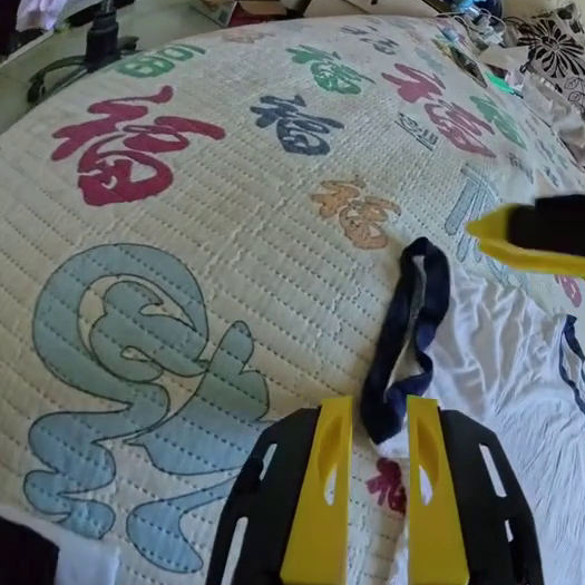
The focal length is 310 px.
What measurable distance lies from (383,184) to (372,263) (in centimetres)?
8.2

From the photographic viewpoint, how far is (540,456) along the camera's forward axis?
188 millimetres

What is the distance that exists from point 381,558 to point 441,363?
5.31 inches

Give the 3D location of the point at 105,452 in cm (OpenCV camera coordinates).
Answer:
(-9.1, 6.3, 12.1)

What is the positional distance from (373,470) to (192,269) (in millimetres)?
149

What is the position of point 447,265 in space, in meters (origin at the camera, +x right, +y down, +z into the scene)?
(0.107, -0.024, 0.206)

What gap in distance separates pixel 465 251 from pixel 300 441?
0.758 ft

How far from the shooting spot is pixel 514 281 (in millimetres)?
272

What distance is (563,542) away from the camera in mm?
155

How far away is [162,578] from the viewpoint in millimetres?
100

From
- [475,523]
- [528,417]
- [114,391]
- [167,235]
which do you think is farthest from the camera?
[528,417]

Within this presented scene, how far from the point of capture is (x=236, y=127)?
22.8 cm

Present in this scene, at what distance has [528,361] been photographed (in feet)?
0.72

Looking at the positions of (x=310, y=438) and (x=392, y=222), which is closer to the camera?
(x=310, y=438)

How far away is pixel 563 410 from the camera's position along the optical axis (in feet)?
0.73

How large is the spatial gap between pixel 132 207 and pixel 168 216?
0.02m

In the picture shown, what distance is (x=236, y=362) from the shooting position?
0.16 metres

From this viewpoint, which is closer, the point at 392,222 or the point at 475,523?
the point at 475,523

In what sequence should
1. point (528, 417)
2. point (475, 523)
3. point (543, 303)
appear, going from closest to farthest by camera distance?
point (475, 523) < point (528, 417) < point (543, 303)

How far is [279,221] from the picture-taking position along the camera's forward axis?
198 millimetres

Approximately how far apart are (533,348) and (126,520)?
329mm

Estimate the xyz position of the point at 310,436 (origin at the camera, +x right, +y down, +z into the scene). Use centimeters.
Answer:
(0.4, 4.5, 9.2)

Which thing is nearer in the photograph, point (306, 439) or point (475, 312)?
point (306, 439)
